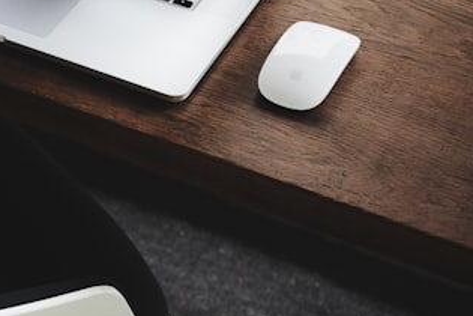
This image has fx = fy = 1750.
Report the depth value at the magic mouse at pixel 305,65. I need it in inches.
59.5 in
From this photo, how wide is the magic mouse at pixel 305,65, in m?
0.063 m
